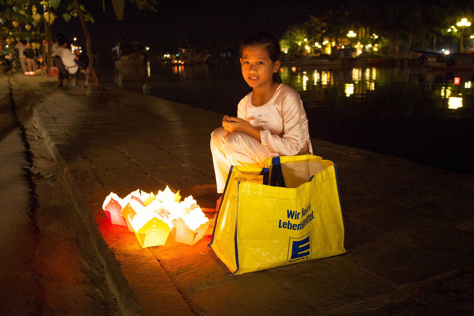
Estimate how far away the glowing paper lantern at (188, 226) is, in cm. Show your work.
Edge pixels: (176, 241), (207, 217)
Real size ~ 24.9 cm
Size in the image = sqrt((207 - 176)**2 + (241 - 217)**2) = 39 px
Focal length ~ 380 px
Distance from the camera = focal length * real size / size in the image = 380 * 24.9 / 39 = 242.6 cm
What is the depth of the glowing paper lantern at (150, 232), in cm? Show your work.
Edge pixels: (141, 245), (166, 223)
Real size ~ 21.1 cm
Size in the image = sqrt((166 - 141)**2 + (245 - 223)**2) = 33 px
Distance from the camera = focal length * real size / size in the image = 380 * 21.1 / 33 = 243.0 cm
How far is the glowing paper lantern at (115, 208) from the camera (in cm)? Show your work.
Edge pixels: (107, 195), (125, 226)
Real size ~ 25.1 cm
Size in the image = sqrt((125 - 107)**2 + (226 - 195)**2) = 36 px
Distance from the camera = focal length * real size / size in the image = 380 * 25.1 / 36 = 264.9 cm
